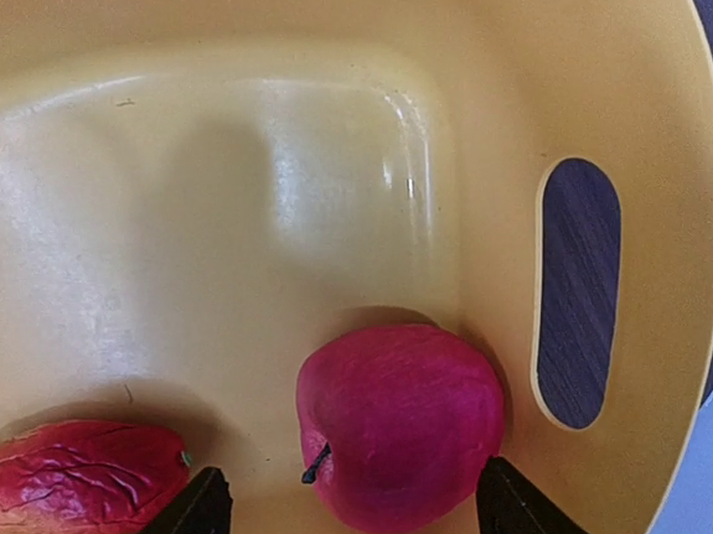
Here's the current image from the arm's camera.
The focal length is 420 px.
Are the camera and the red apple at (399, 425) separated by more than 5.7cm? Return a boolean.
True
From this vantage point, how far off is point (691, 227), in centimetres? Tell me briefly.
Measured from the camera, point (691, 227) is 7.2cm away.
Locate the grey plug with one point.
I don't see a grey plug.
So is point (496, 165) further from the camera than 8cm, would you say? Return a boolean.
True
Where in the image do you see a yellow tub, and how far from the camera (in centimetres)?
(257, 188), 15.3cm
